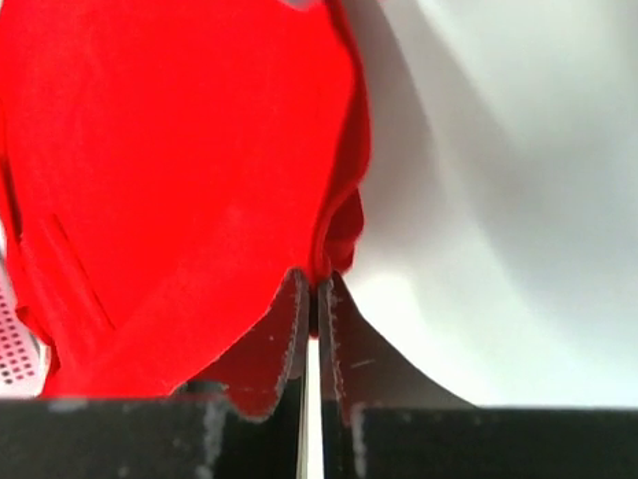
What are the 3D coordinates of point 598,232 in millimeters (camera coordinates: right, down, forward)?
(79, -2, 151)

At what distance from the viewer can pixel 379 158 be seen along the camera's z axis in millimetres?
197

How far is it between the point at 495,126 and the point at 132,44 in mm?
213

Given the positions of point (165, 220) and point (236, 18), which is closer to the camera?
point (236, 18)

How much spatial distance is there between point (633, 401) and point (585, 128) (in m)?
0.079

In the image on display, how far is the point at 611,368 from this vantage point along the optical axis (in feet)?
0.507

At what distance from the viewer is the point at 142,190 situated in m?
0.321

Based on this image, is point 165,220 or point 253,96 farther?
point 165,220

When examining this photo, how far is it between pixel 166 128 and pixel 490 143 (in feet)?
0.600

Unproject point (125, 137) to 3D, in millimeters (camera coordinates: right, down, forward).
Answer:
(-116, -61, 324)

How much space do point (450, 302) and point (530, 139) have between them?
0.201 feet

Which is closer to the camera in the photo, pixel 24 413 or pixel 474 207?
pixel 24 413

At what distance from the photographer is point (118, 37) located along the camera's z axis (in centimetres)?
30.3

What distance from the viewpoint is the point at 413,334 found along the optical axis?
20.2 cm

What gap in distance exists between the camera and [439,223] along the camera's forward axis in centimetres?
18.6

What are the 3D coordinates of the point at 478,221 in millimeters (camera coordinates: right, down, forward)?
(52, -6, 176)

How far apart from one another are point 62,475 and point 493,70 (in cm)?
16.1

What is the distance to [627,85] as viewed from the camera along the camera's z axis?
0.459 feet

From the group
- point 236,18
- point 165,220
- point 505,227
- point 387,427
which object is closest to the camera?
point 387,427

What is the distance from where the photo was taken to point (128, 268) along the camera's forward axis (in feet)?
1.169

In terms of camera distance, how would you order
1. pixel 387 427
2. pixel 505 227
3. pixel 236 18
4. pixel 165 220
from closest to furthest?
pixel 387 427 → pixel 505 227 → pixel 236 18 → pixel 165 220

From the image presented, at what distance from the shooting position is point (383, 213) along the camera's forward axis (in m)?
0.201

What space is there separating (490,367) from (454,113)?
8.6 cm
